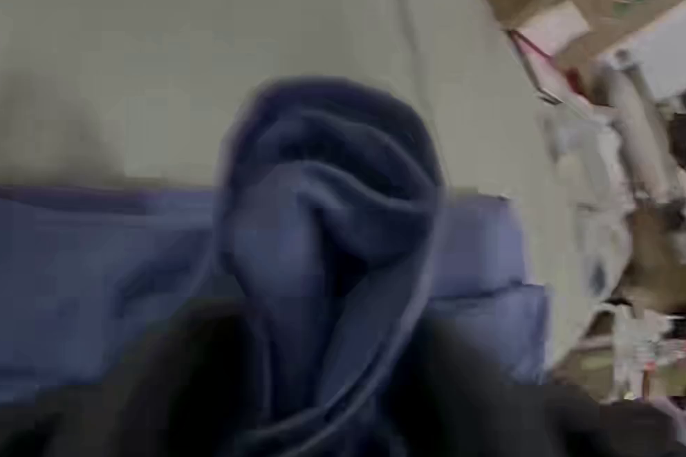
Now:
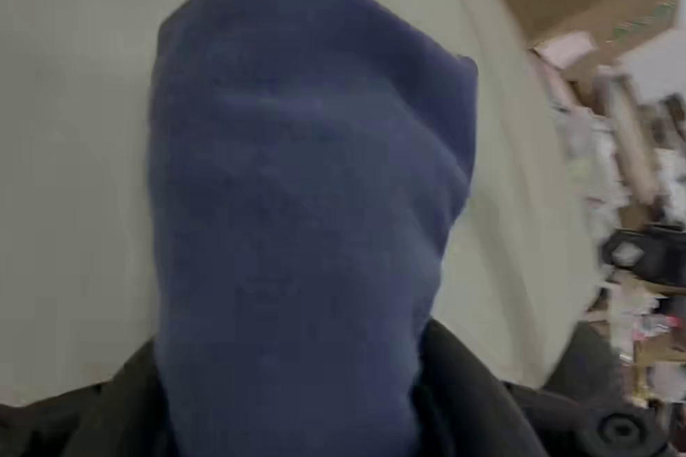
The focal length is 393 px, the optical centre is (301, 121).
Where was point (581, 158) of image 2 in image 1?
[570, 154]
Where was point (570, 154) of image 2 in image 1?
[557, 152]
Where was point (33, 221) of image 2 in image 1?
out of view
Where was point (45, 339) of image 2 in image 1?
out of view
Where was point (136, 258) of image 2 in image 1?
out of view
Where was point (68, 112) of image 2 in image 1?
out of view
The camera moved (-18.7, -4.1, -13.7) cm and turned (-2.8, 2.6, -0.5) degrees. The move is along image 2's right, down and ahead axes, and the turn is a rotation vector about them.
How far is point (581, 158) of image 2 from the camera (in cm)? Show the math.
Match in image 1: (570, 154)
Lens distortion: too large to triangulate
Estimated depth ≈ 81.4 cm
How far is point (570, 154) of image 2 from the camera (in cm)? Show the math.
Match in image 1: (557, 152)
Lens distortion: too large to triangulate
Estimated depth ≈ 77.5 cm
